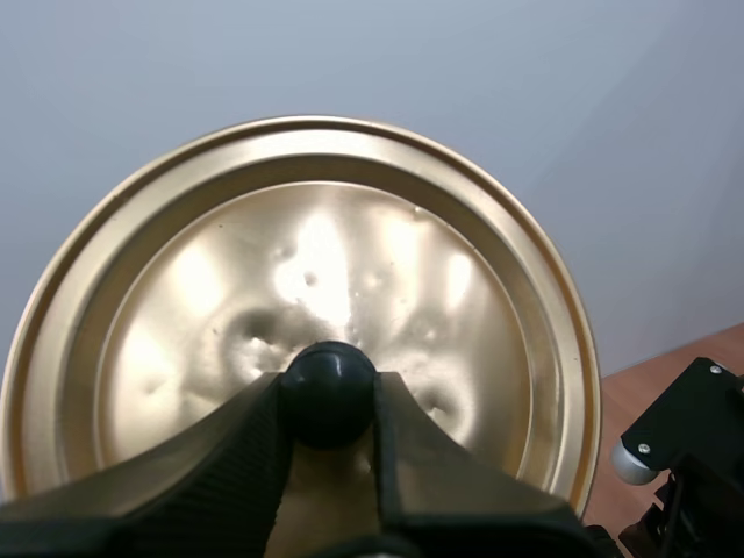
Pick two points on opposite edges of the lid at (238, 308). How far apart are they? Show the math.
Real size ~ 17.2 cm
Opposite edges: (28, 303), (584, 317)
Size in pixels = sqrt((584 - 28)**2 + (317 - 303)**2) = 556 px
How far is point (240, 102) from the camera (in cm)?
36.1
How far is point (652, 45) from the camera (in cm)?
47.5
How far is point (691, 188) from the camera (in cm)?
57.2
